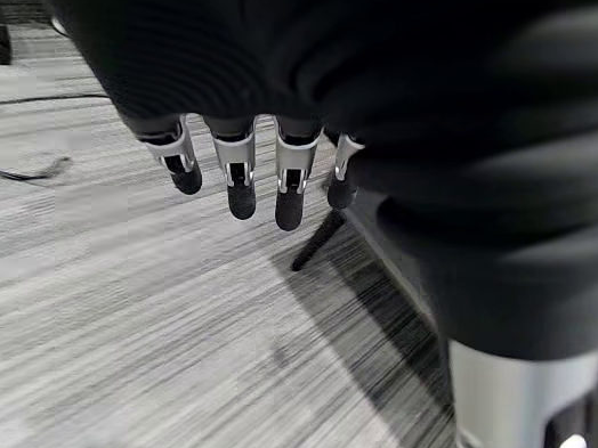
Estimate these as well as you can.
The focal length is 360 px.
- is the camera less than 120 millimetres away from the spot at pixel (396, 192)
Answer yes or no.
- yes
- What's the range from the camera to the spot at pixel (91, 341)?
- Estimated at 520 millimetres.
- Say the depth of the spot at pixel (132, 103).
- Its depth is about 80 millimetres.
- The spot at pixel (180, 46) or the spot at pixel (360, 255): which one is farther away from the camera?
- That would be the spot at pixel (360, 255).
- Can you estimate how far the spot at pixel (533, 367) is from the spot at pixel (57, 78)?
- Looks like 993 millimetres.
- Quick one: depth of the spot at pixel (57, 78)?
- Close to 796 millimetres.
